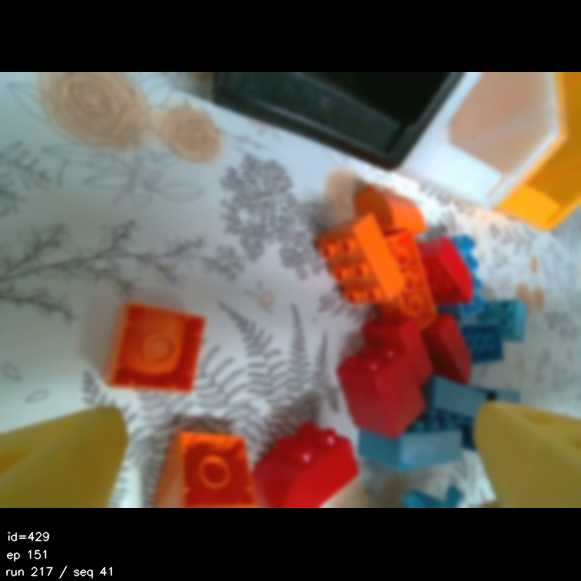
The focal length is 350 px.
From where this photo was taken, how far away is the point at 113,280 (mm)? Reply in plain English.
The range from the camera to the point at 113,280 is 147 mm.
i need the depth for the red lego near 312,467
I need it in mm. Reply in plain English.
The depth of the red lego near 312,467 is 159 mm.
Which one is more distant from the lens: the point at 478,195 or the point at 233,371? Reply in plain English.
In this photo, of the point at 478,195 and the point at 233,371, the more distant one is the point at 478,195.
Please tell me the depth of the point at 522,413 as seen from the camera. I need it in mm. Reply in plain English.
The point at 522,413 sits 82 mm from the camera.
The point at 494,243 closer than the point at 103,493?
No.
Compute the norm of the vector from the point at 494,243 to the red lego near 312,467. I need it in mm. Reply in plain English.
The direct distance between the point at 494,243 and the red lego near 312,467 works out to 295 mm.
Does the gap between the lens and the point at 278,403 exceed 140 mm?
Yes.
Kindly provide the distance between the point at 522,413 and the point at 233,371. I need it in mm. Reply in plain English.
Measured point to point, the point at 522,413 and the point at 233,371 are 125 mm apart.
